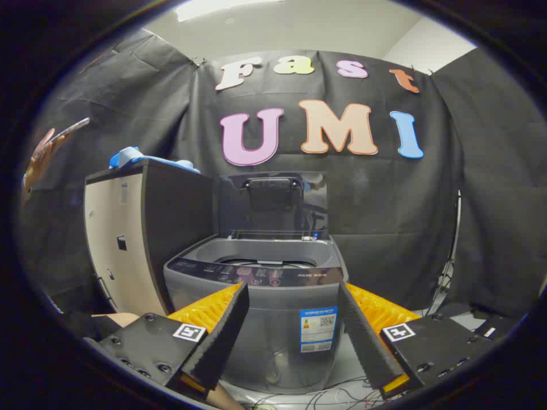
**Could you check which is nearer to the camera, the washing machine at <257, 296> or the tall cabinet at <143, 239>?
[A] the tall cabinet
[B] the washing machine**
B

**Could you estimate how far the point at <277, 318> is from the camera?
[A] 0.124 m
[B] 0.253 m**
B

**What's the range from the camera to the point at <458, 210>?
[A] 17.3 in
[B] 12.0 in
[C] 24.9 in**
C

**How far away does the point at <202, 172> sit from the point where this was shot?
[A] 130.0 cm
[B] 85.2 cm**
B

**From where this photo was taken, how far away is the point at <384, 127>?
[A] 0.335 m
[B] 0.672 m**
B

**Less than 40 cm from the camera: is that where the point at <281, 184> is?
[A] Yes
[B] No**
B

